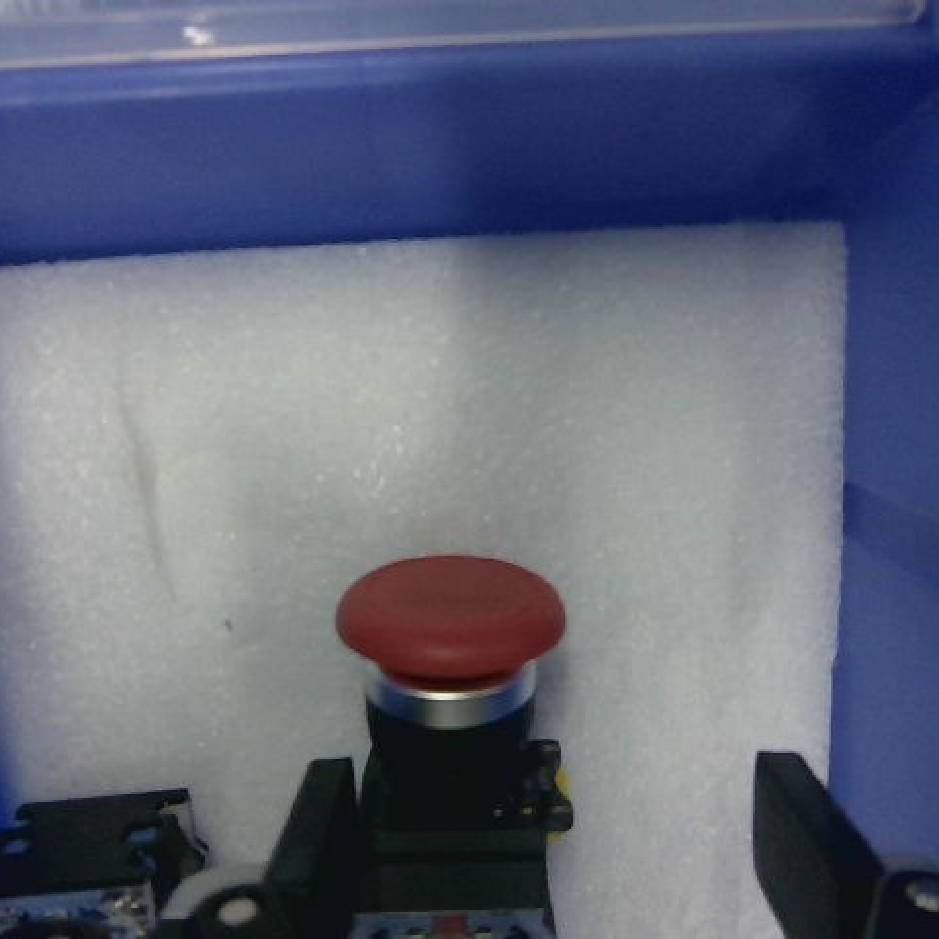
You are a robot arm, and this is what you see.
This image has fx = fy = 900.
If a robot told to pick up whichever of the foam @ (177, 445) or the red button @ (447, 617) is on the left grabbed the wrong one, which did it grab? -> The red button
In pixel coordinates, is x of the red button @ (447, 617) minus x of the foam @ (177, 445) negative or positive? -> Positive
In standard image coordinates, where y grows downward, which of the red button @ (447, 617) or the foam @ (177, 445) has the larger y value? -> The red button
